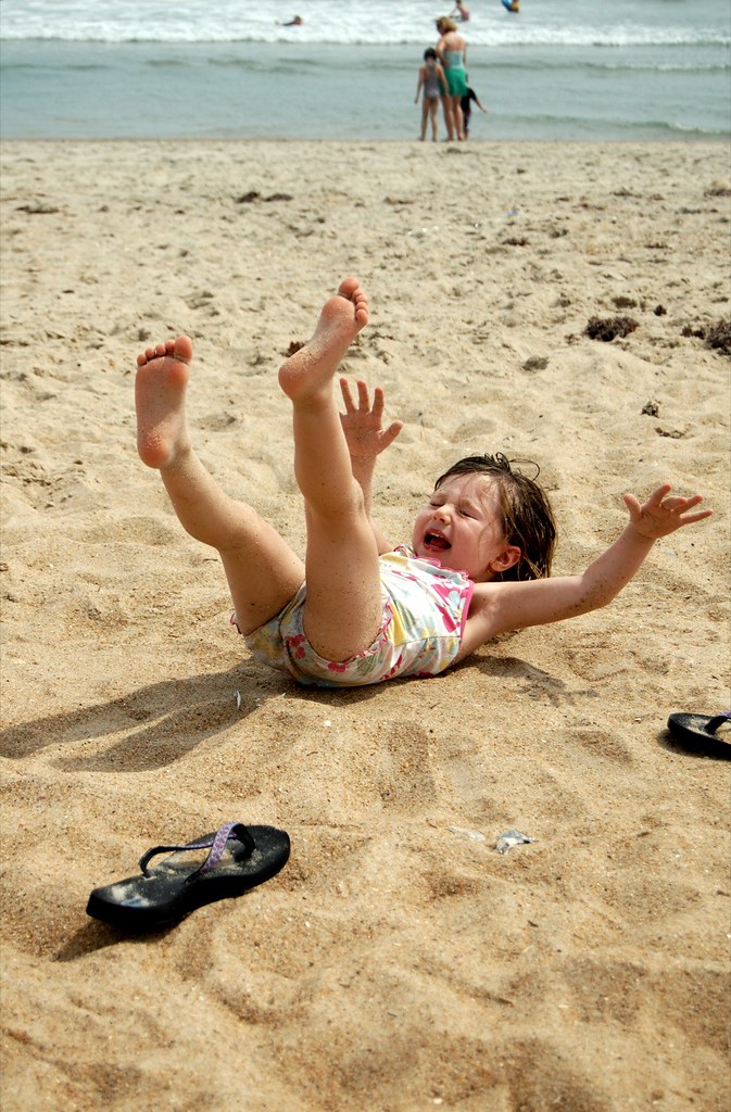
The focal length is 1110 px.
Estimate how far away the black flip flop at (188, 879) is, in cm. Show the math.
Edge pixels: (92, 918), (283, 830)
True span ≈ 40.9 cm
Apparent span = √((283 - 92)² + (918 - 830)²) = 210 px
Distance from the camera = focal length · true span / apparent span = 1110 · 40.9 / 210 = 216.2 cm
